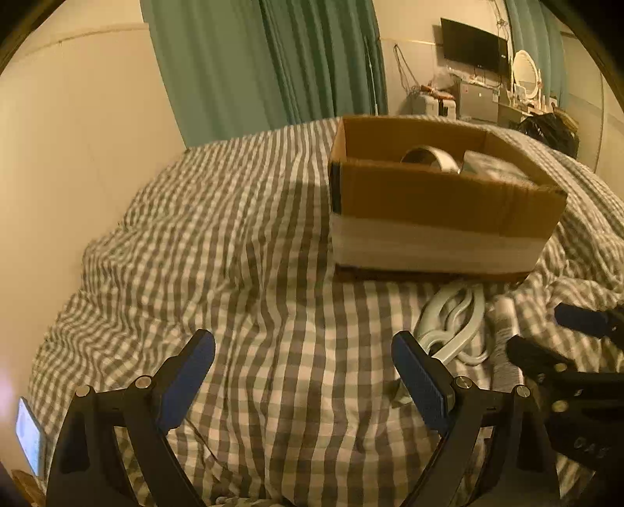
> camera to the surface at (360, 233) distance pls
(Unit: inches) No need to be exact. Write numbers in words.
seven inches
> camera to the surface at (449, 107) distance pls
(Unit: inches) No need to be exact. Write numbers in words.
forty-nine inches
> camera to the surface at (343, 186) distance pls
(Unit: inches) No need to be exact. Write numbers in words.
six inches
